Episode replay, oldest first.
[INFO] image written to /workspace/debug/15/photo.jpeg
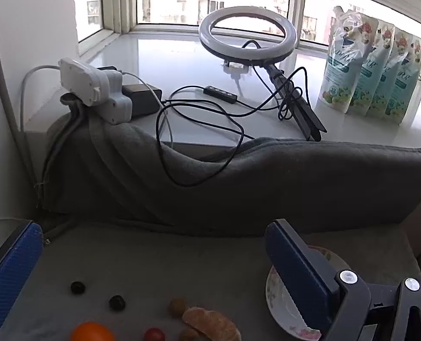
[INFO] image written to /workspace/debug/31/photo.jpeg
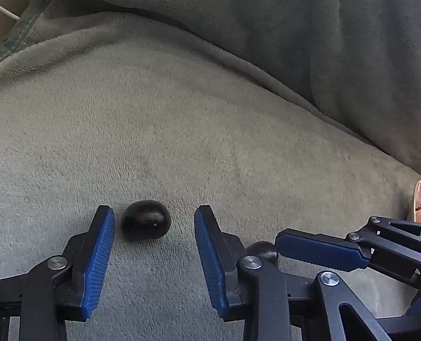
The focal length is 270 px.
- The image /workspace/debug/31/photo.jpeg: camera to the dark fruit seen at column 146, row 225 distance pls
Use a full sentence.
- The distance between the lens and the dark fruit seen at column 146, row 225 is 110 millimetres.
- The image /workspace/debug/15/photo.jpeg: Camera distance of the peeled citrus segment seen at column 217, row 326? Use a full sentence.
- The range from the camera to the peeled citrus segment seen at column 217, row 326 is 322 millimetres.
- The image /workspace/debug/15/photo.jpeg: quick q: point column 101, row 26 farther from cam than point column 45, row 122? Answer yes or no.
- yes
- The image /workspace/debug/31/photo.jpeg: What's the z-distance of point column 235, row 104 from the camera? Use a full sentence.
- The z-distance from the camera to point column 235, row 104 is 192 millimetres.
